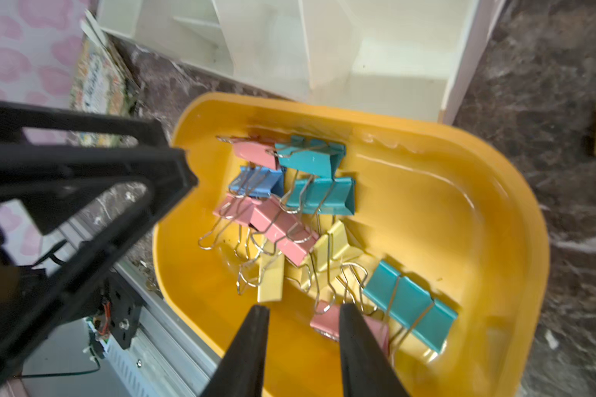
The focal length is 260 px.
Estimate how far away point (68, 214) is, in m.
0.127
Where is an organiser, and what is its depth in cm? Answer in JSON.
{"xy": [349, 25], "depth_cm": 17.8}
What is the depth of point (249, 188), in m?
0.229
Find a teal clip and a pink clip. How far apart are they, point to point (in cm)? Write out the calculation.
Teal clip: at (313, 157), depth ≈ 19.1 cm
Pink clip: at (267, 209), depth ≈ 20.2 cm
Gap in the image plane ≈ 5.2 cm
Depth gap = 20.2 - 19.1 = 1.1 cm
Total distance = √(gap in the image plane² + depth gap²) = √(5.2² + 1.1²) = 5.3 cm
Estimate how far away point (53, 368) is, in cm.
47.6
